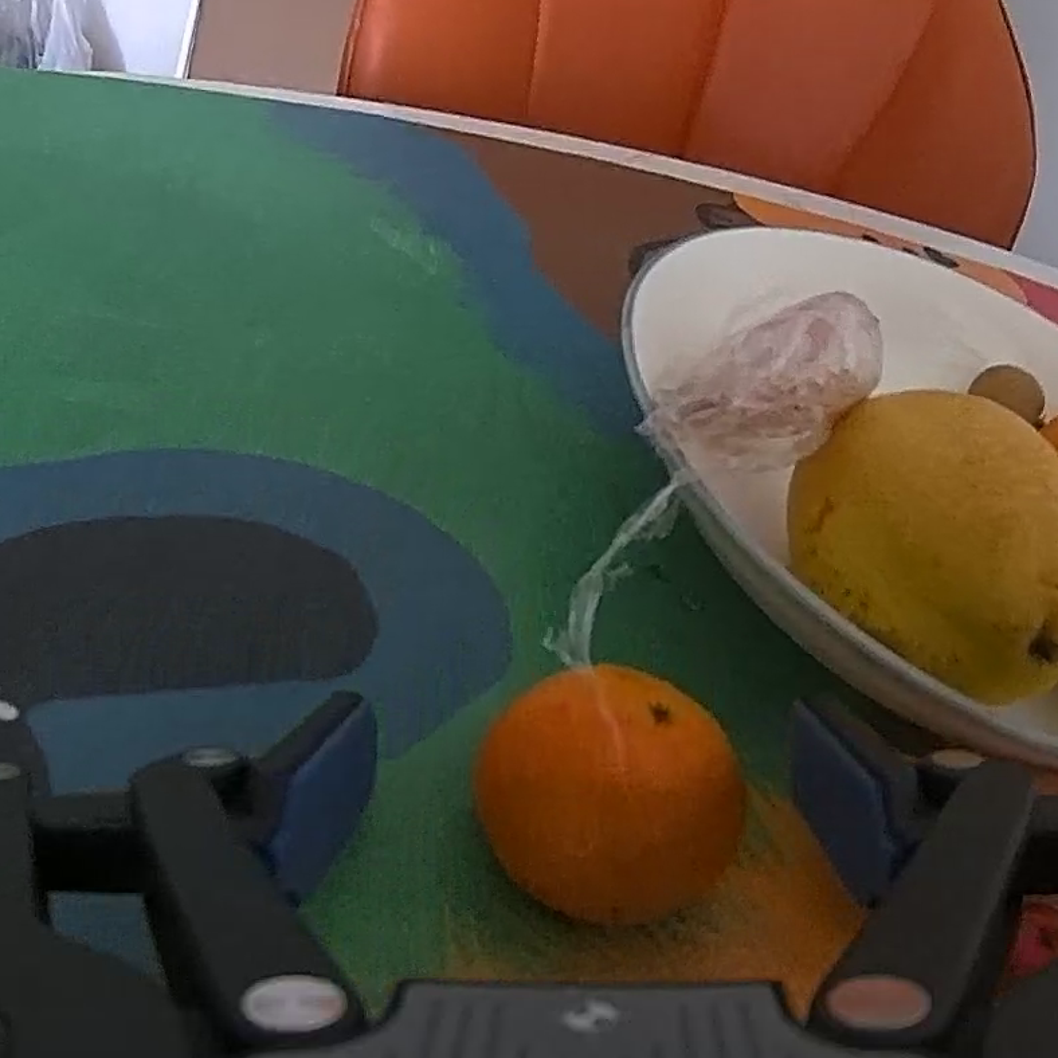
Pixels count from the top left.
<question>The small orange at <610, 795> is the goal; which way does the white bowl at <706, 285> move relative to the camera: farther or closer?
[1] closer
[2] farther</question>
<answer>[1] closer</answer>
<question>Does the white bowl at <706, 285> need to move down or up in the image so that it reaches the small orange at <610, 795>?
[1] down
[2] up</question>
<answer>[1] down</answer>
<question>Check this for me: is the small orange at <610, 795> narrower than 2.6 inches?
[1] Yes
[2] No</question>
<answer>[1] Yes</answer>
<question>Give the horizontal direction the white bowl at <706, 285> has to move in to be centred in the image.
[1] right
[2] left</question>
<answer>[2] left</answer>
